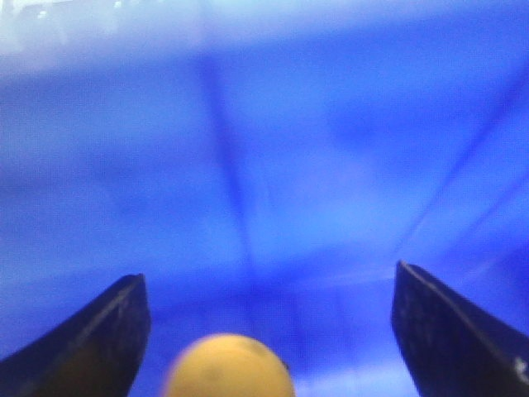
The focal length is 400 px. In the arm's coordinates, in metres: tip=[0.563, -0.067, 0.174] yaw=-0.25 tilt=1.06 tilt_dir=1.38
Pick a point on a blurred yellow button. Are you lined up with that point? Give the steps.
Blurred yellow button: at (230, 367)
Going straight down, the gripper lands at: (291, 389)
Gap right in the image ≈ -0.014 m
Gap up in the image ≈ -0.013 m, after correcting for the viewing angle (in raw pixels, the point is above the landing spot)
Image right, in the arm's axes = (cos(yaw), sin(yaw)) = (cos(-0.25), sin(-0.25)) = (0.969, -0.247)
Image up, in the arm's axes = (-sin(yaw), cos(yaw)) = (0.247, 0.969)
Move = gap right · image right + gap up · image up = -0.014 · (0.969, -0.247) + (-0.013) · (0.247, 0.969) = (-0.017, -0.009) m
New position = tip + move = (0.563, -0.067) + (-0.017, -0.009) = (0.546, -0.076) m
Distance to move = √((-0.017)² + (-0.009)²) = 0.019 m
Lined up (within 0.02 m)? 0.019 < 0.02, so yes
